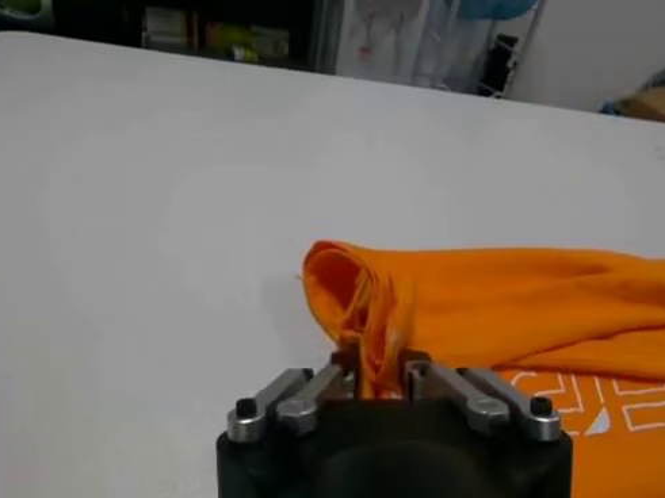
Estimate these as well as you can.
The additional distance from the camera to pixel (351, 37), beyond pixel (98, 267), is 128.3 cm.
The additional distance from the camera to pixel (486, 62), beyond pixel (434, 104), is 139.2 cm.
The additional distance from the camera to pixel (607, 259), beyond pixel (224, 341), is 7.0 cm.
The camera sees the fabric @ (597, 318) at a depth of 27.0 cm.
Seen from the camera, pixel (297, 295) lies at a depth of 26.6 cm.
